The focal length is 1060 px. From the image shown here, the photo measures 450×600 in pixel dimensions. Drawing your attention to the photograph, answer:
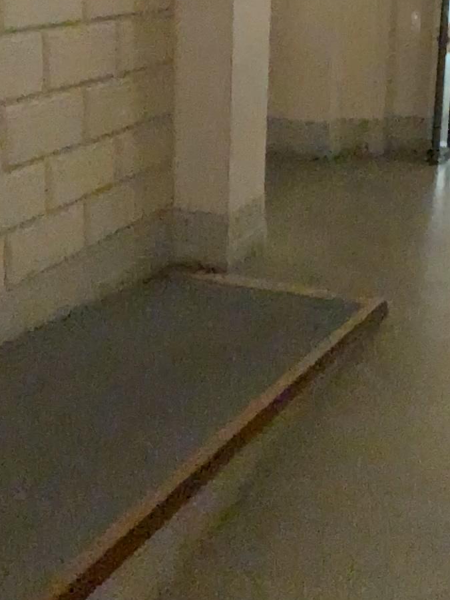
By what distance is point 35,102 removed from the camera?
4490 millimetres

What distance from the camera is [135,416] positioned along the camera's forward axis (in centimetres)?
381

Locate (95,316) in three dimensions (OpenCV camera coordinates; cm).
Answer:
(-59, 7, 487)

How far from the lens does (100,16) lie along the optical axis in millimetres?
4876

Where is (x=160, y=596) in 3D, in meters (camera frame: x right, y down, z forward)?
(-0.18, 0.84, 3.15)

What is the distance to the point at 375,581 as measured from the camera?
3275mm

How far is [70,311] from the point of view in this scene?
193 inches

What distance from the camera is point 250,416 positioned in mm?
3927

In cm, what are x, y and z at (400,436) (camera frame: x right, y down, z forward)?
(67, 52, 414)

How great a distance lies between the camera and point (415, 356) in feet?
15.9

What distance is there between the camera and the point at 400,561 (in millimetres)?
3375

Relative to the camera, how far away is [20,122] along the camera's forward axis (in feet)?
14.5
